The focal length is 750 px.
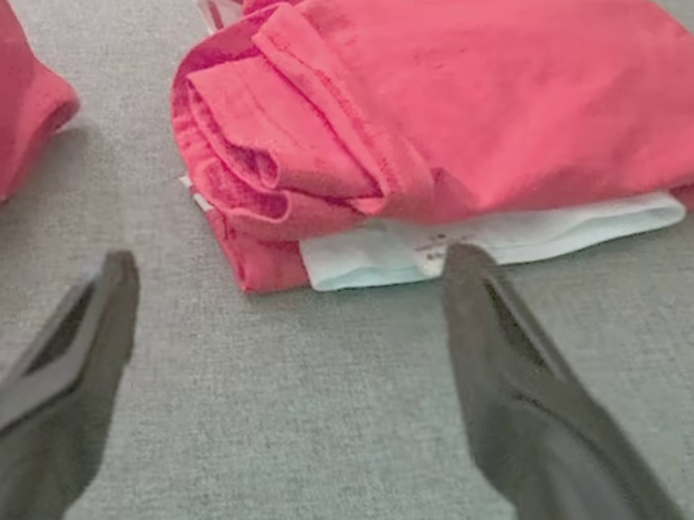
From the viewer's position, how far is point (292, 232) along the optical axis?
217 mm

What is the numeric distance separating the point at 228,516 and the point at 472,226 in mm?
112

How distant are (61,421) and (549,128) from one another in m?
0.207

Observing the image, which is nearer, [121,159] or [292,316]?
[292,316]

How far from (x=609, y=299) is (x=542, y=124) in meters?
0.061

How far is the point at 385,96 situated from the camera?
0.257m

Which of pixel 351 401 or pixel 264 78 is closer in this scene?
pixel 351 401

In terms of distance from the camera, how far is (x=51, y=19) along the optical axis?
1.185ft

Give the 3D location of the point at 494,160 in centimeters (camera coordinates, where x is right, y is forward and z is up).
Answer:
(4.7, 24.4, 3.2)

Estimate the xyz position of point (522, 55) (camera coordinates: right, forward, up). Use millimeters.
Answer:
(63, 275, 74)

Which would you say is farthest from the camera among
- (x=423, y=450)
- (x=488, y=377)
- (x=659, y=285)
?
(x=659, y=285)

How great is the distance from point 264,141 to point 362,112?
3.2 centimetres

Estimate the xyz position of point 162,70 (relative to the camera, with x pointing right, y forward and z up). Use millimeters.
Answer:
(-81, 322, 84)

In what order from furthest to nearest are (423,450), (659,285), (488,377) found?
(659,285) → (423,450) → (488,377)

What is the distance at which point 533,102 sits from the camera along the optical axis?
0.262m

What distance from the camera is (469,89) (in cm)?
26.3

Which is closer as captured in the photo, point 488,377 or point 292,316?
point 488,377

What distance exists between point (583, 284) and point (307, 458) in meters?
0.107

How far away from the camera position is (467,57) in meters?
0.273

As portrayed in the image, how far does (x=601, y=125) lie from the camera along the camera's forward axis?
0.257 metres

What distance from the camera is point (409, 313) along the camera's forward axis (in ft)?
0.772

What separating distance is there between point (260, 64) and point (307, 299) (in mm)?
90

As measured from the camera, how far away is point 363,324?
0.761 ft
